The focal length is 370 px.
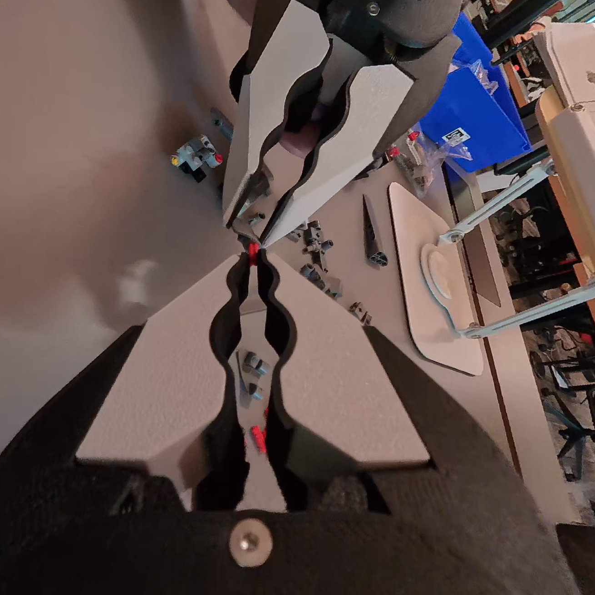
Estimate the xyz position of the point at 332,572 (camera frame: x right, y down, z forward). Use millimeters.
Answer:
(4, 35, 48)

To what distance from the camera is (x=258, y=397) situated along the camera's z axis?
216 mm

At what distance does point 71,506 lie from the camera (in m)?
0.05

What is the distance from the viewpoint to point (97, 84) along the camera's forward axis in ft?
0.67

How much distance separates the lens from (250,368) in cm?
22.3

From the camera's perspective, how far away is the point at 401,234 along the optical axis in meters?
0.44

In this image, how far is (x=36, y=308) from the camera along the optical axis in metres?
0.15

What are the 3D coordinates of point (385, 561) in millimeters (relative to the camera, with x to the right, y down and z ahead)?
(11, 34, 50)

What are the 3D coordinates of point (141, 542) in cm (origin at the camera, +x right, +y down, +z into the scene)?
(-2.1, 3.3, 4.7)

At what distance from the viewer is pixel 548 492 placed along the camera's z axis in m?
0.52

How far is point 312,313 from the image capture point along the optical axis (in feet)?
0.33

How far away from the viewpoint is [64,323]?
156 mm
